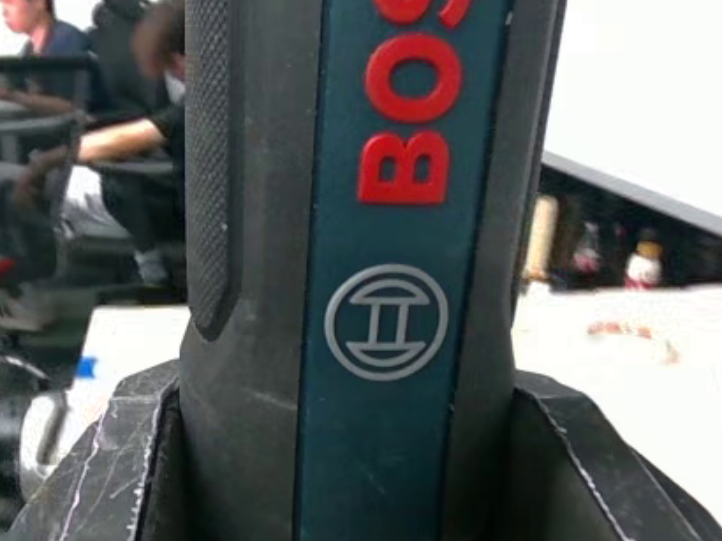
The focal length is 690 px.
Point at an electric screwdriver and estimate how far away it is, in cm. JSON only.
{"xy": [374, 25], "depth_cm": 5.8}
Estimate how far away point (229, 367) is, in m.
0.069
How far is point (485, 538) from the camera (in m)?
0.084
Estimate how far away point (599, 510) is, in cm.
6.2
